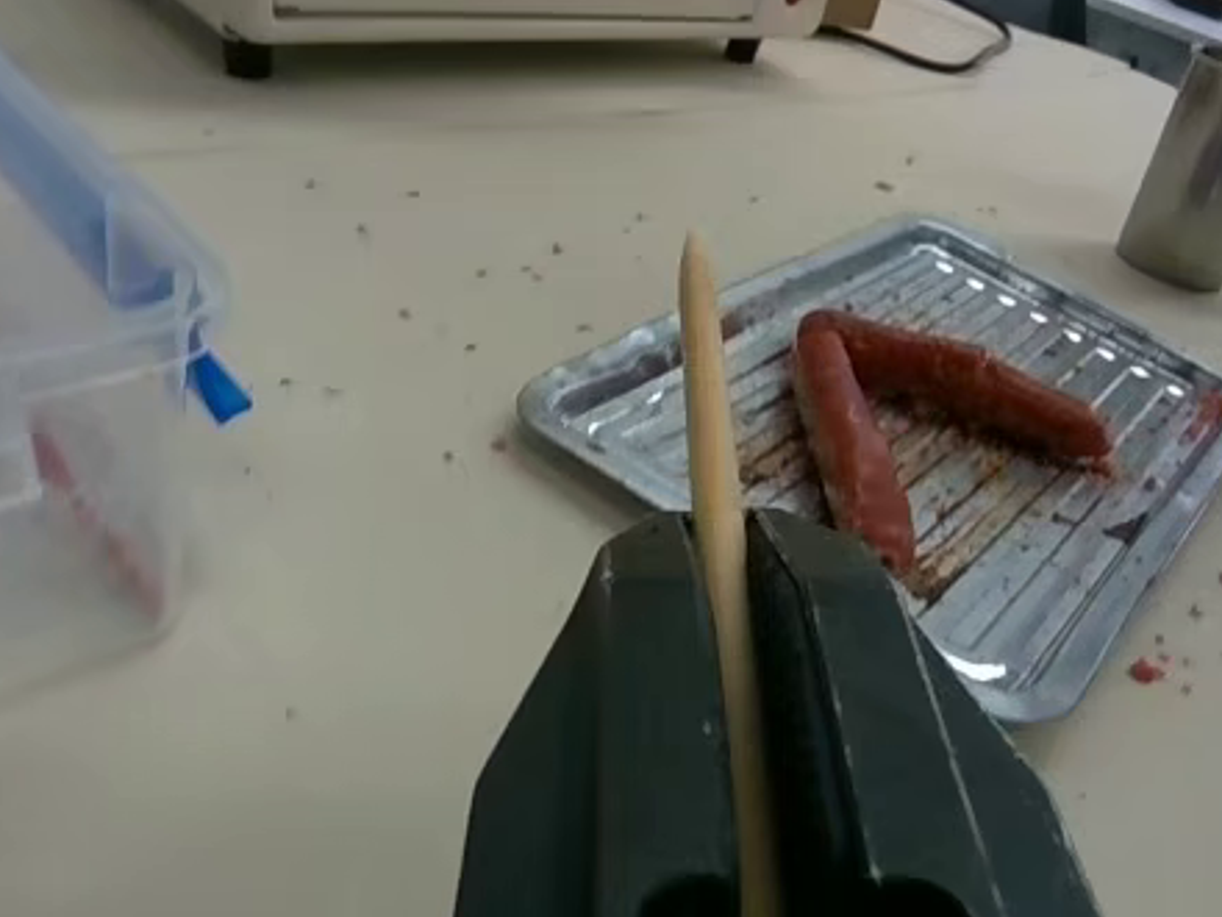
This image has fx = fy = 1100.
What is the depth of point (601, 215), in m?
0.374
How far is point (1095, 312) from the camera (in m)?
0.391
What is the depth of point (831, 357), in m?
0.297
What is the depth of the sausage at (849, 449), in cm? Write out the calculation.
Real size ≈ 1.8 cm
Edges: (817, 461), (885, 436)
Apparent size = √((885 − 817)² + (461 − 436)²) = 72 px
Depth = focal length × real size ÷ apparent size = 1100 × 1.8 ÷ 72 = 27.5 cm
